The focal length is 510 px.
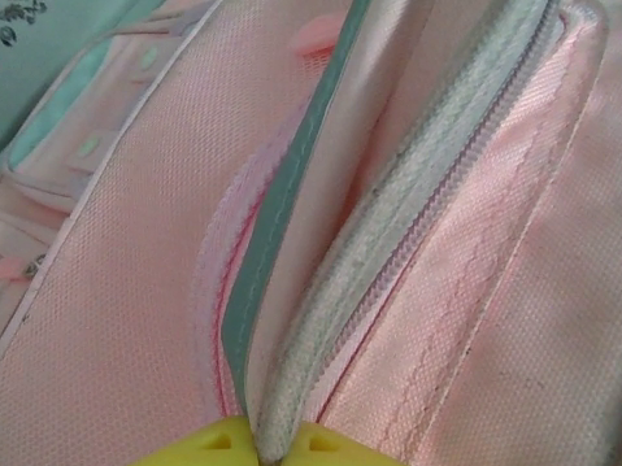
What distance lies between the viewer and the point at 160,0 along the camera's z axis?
17.34 inches

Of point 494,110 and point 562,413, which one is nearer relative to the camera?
point 494,110

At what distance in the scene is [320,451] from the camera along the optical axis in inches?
3.08

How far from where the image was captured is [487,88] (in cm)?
8.7

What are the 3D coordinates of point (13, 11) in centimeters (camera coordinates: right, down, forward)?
(-21.7, -16.2, 36.1)

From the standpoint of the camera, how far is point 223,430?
0.082m

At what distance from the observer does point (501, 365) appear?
13.7cm

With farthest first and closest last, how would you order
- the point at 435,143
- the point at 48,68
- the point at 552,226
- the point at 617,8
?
the point at 48,68 → the point at 617,8 → the point at 552,226 → the point at 435,143

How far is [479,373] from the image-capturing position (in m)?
0.137

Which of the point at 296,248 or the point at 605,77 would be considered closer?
the point at 296,248

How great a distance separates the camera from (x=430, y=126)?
8.2cm

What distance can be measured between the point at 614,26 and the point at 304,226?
0.555 feet

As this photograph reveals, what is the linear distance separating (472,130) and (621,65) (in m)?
0.136

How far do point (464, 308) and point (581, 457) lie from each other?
44 millimetres

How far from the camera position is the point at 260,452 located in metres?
0.075

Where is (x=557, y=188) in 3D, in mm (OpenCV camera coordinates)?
(77, -14, 167)

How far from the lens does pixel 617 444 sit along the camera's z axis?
120 mm

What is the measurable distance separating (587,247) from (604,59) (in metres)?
0.078

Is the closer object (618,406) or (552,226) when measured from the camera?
(618,406)

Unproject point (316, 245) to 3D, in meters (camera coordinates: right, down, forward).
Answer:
(0.001, 0.002, 0.091)

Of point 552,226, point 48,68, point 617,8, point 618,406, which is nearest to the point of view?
point 618,406

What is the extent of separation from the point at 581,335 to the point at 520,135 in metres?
0.066

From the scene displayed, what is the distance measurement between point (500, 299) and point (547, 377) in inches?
0.96
